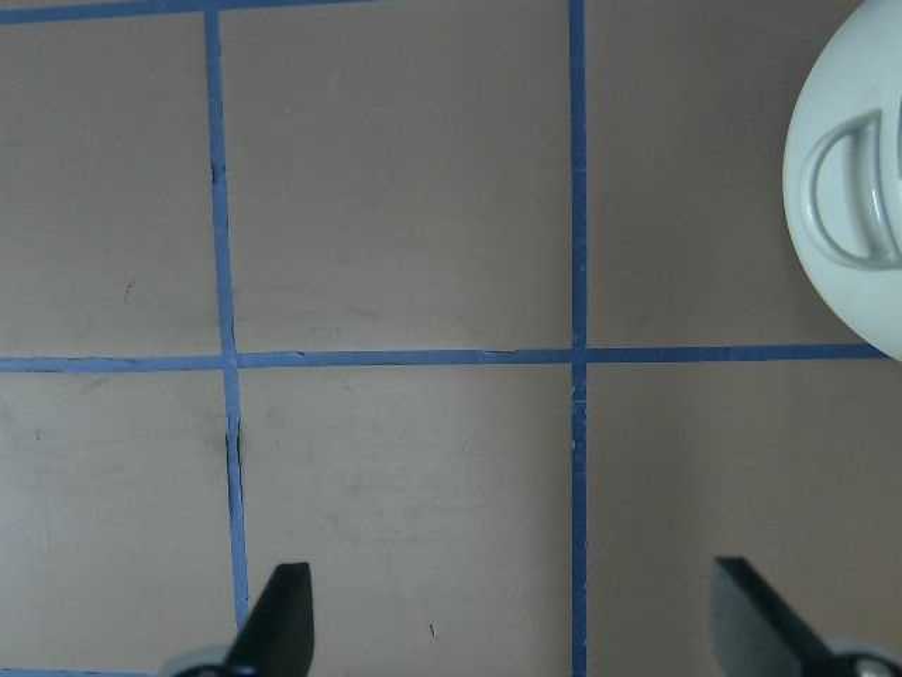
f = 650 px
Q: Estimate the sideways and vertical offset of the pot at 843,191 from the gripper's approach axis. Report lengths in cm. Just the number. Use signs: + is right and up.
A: [17.2, 11.2]
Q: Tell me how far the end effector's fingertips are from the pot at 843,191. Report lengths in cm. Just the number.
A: 26.1
